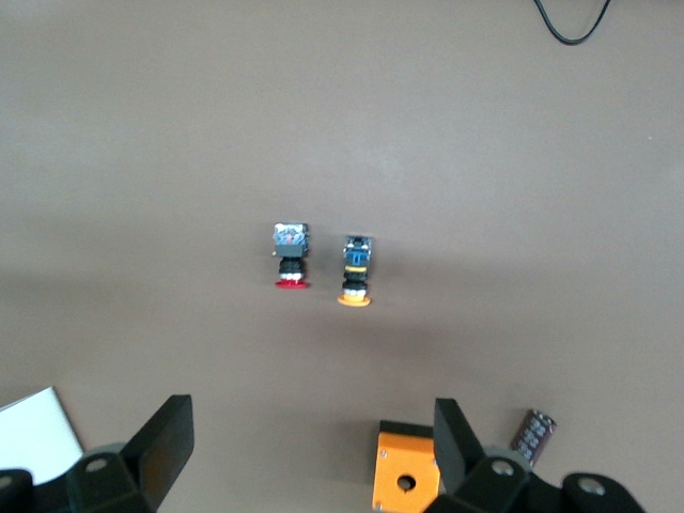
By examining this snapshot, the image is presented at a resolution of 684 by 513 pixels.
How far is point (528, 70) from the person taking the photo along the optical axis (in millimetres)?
452

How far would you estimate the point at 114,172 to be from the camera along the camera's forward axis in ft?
1.719

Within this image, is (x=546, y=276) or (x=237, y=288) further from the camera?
(x=237, y=288)

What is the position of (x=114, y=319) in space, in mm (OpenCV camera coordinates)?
(-309, 82, 552)

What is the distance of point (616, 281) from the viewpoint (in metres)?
0.470

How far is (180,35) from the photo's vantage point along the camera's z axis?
0.491 metres

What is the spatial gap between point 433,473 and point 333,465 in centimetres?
14.2

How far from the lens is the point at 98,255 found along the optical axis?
0.542 metres

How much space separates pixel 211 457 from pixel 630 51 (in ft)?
2.315

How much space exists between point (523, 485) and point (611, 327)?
465 mm

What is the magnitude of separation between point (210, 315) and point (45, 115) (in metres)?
0.332

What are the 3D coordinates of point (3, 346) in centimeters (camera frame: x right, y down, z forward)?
(-48.1, 12.5, 57.8)

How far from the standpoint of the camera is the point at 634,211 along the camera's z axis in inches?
18.03

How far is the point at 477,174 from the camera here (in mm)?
473

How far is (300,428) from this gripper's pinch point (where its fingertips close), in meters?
0.413

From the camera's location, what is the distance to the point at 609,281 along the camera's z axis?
471 millimetres

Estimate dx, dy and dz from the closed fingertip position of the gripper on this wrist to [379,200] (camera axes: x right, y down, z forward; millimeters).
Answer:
(52, -128, 326)

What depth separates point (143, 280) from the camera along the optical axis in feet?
1.769

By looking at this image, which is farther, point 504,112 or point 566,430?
point 566,430

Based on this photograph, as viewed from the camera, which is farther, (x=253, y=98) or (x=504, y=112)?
(x=253, y=98)

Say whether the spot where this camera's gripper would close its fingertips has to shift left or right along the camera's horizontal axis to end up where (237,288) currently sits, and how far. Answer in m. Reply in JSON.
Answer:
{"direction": "left", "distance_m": 0.125}

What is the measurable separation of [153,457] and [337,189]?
40.3cm

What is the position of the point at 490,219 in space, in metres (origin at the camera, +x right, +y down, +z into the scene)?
(0.168, -0.045, 0.477)

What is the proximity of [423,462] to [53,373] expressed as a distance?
20.20 inches

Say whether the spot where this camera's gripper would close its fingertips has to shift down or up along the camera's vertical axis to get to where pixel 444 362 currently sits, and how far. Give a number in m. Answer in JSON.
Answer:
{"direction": "down", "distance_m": 0.069}
